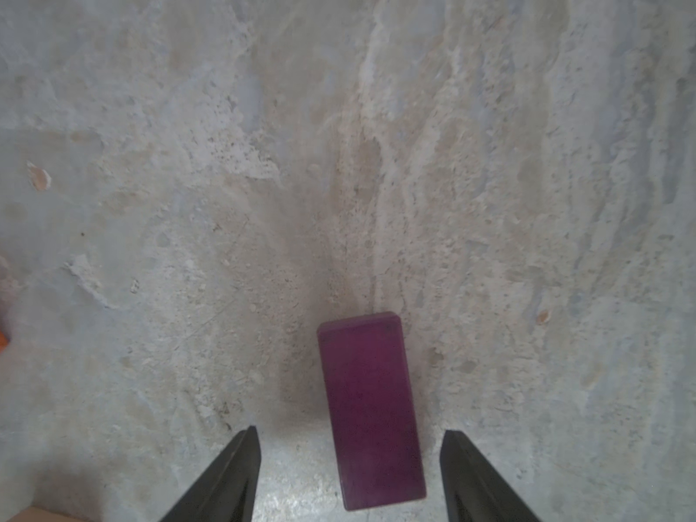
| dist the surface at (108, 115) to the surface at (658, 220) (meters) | 0.212 |
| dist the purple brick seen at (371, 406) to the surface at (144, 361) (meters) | 0.089 |
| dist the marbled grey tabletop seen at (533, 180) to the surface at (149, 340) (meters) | 0.157 |
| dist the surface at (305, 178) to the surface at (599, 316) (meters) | 0.123 |
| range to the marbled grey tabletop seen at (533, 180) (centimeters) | 11.1 |
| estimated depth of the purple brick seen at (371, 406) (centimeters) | 9.5 |
